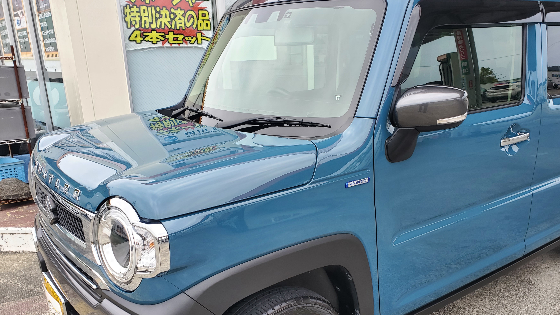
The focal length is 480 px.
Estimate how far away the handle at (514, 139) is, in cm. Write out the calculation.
Endpoints: (500, 143), (529, 134)
Actual size: about 13.7 cm
Size in pixels = sqrt((529 - 500)^2 + (143 - 134)^2) = 30 px
Depth = focal length * actual size / size in pixels = 480 * 13.7 / 30 = 219.2 cm
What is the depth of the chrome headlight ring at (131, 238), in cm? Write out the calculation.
Endpoints: (126, 201), (126, 290)
Actual size: about 24.9 cm
Size in pixels = 290 - 201 = 89 px
Depth = focal length * actual size / size in pixels = 480 * 24.9 / 89 = 134.3 cm
